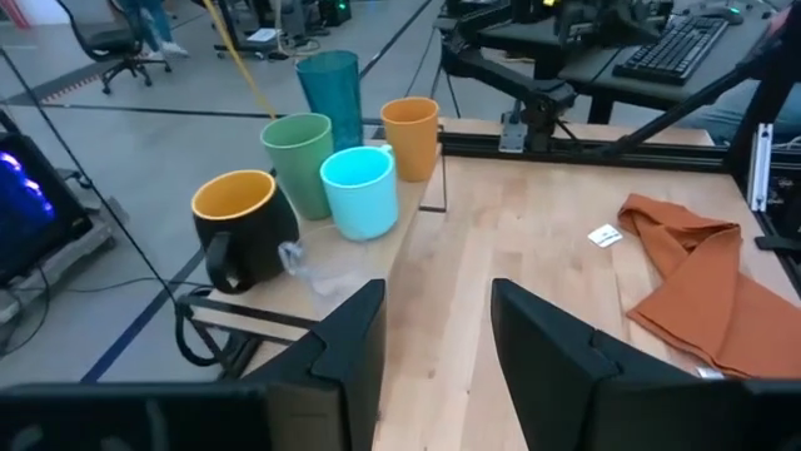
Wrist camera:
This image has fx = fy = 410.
> After turning the image 90 degrees clockwise, is the cup above or below the white tag at (605, 236)?
above
> After releasing the light blue mug at (357, 171), which way in the camera image should the wrist move to get to the white tag at (605, 236), right or left?
right
> If an object at the centre and the black mug at (245, 238) were listed from left to right, would the black mug at (245, 238) be listed before or after the centre object?
before
> Left or right: which direction should I push the black mug at (245, 238) to close its gap with the photo's centre line?
right
> Assuming identical actual sizes, which would cover more pixels: the white tag at (605, 236) or the black mug at (245, 238)?
the black mug
> Which way should the wrist camera pan, right or left, to bring the tan cloth at (710, 312) to the middle of the image?
right
